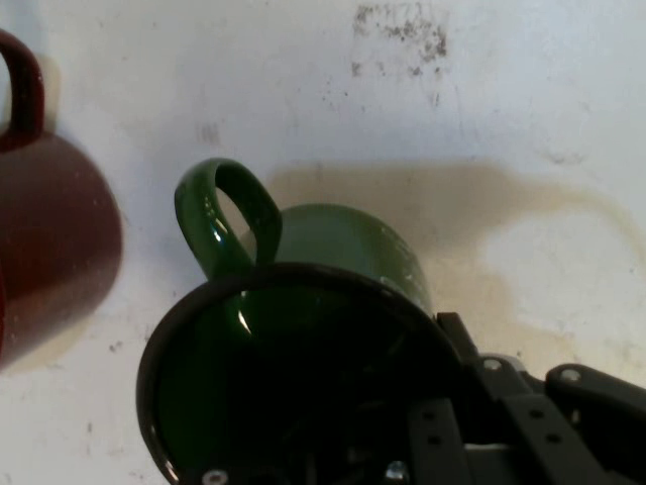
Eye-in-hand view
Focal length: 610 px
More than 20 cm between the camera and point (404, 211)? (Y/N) Y
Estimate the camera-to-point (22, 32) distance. Roughly 24.7 cm.
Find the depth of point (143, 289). Depth: 26.2 cm.
